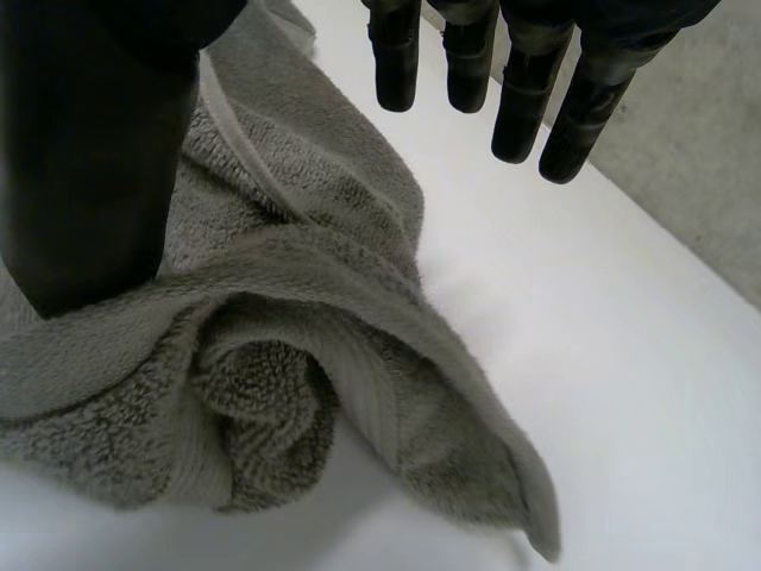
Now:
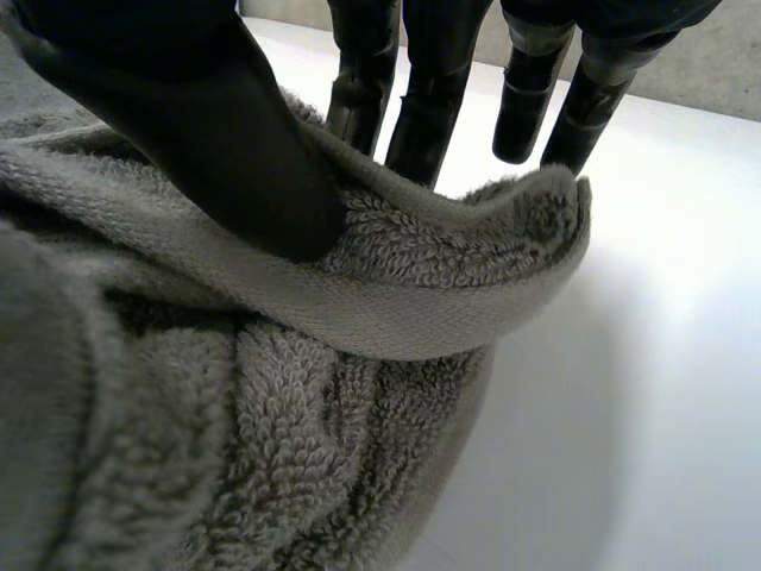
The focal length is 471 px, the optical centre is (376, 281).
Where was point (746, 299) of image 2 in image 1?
[489, 243]
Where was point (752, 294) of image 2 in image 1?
[494, 242]
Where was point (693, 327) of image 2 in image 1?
[455, 245]
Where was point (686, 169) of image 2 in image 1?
[518, 172]
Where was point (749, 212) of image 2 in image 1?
[530, 208]
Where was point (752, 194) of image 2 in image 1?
[540, 200]
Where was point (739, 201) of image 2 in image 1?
[530, 201]
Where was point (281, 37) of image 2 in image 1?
out of view
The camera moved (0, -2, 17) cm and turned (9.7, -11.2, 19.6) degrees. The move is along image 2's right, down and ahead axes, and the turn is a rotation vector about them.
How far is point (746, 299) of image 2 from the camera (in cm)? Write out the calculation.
In image 1: (489, 243)
Lens distortion: small
With the camera's turn undone = (489, 243) rotated by (-9.7, 11.2, -19.6) degrees = (583, 267)
Parallax in x = 583 - 746 = -163 px
Pixels from centre = 583 - 376 = 207 px
Depth = (focal length * move right - pixels from centre * move ahead) / parallax = (471 * 0 - 207 * 17) / (-163) = (0 - 3519) / (-163) = -3519 / (-163) = 21.6 cm
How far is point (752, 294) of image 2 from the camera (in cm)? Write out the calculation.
In image 1: (494, 242)
Lens distortion: small
With the camera's turn undone = (494, 242) rotated by (-9.7, 11.2, -19.6) degrees = (587, 265)
Parallax in x = 587 - 752 = -165 px
Pixels from centre = 587 - 376 = 211 px
Depth = (focal length * move right - pixels from centre * move ahead) / parallax = (471 * 0 - 211 * 17) / (-165) = (0 - 3587) / (-165) = -3587 / (-165) = 21.7 cm
